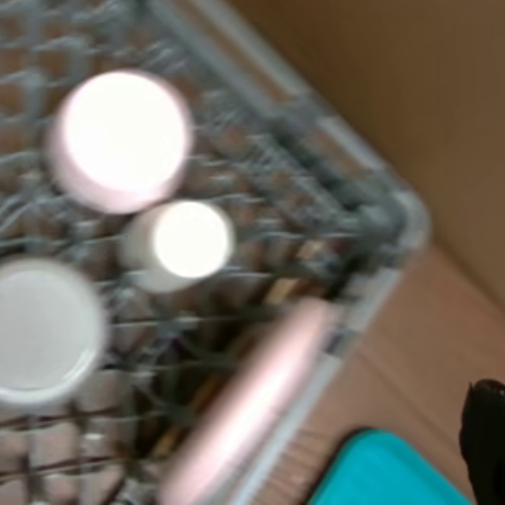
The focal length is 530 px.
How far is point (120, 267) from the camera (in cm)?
45.9
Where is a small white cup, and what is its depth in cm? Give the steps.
Location: (178, 241)
Edges: (160, 206), (195, 282)
Size in pixels = sqrt((195 - 160)**2 + (282 - 206)**2) = 84 px
True size ~ 6.1 cm
Distance from the camera = focal length * true size / size in pixels = 530 * 6.1 / 84 = 38.5 cm
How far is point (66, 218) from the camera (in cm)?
46.3
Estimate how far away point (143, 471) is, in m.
0.44
